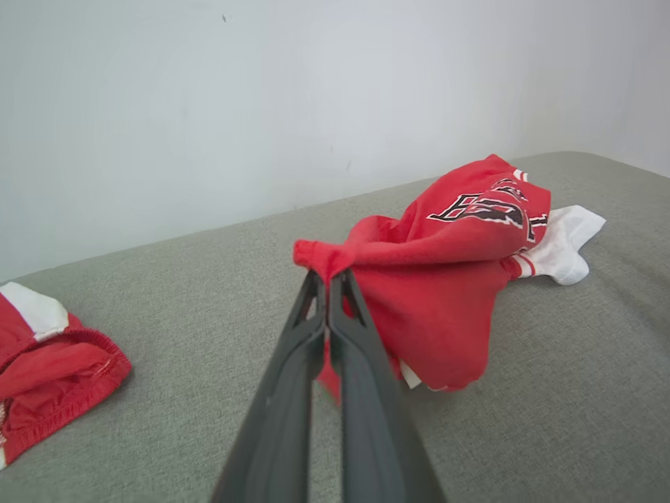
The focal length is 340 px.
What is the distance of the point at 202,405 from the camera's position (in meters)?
0.224

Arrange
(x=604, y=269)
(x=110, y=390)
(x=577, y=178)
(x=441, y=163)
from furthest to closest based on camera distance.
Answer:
(x=441, y=163)
(x=577, y=178)
(x=604, y=269)
(x=110, y=390)

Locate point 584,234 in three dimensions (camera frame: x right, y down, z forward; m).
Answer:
(0.244, -0.017, 0.340)

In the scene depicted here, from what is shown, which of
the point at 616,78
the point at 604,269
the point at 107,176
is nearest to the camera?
the point at 604,269

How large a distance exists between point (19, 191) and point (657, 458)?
71.0cm

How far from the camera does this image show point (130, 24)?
0.410 meters

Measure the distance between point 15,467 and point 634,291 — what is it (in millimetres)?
486

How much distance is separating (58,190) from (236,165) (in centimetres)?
25.5

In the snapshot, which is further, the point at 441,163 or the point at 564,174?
the point at 441,163

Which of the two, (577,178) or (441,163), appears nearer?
(577,178)

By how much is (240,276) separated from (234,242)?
0.075 m

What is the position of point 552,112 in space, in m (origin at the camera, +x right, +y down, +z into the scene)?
(0.483, -0.310, 0.759)

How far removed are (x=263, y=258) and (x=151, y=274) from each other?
11.7cm

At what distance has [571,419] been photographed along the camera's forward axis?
0.221 meters

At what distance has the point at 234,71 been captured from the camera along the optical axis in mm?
483

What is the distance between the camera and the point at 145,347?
262 mm

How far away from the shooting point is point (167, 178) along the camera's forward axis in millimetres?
515

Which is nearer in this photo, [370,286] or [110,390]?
[370,286]

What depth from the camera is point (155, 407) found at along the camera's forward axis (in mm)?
223

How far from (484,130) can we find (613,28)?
0.371m

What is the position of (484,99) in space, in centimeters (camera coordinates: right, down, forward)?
(29.5, -30.1, 67.5)

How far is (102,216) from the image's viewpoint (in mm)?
502

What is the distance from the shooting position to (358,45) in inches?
21.07
